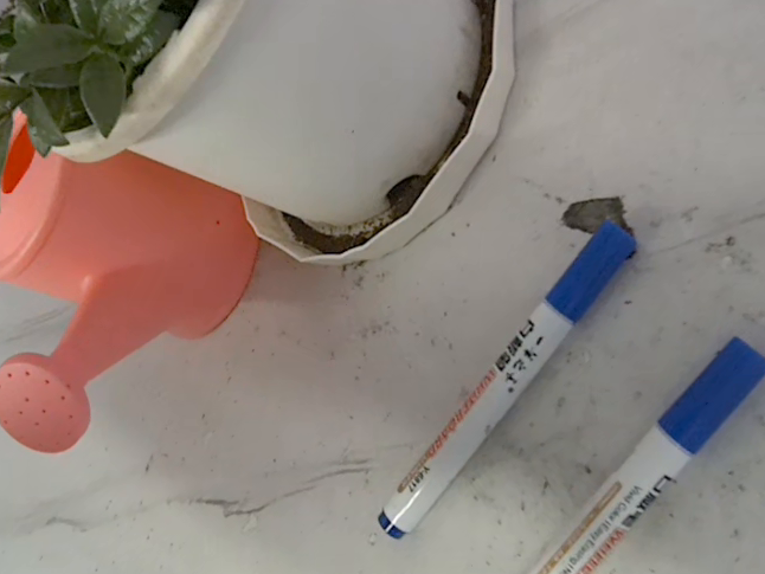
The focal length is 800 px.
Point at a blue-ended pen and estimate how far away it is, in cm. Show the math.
Location: (509, 374)
Edge pixels: (385, 532), (625, 228)
Size in the image = sqrt((625 - 385)^2 + (532 - 228)^2) = 387 px
Physical size: about 13.6 cm
Distance = focal length * physical size / size in the image = 800 * 13.6 / 387 = 28.1 cm
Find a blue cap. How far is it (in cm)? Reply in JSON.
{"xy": [612, 242], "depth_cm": 27.2}
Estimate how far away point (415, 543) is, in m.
0.31
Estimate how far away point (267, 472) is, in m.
0.38
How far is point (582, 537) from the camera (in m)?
0.25
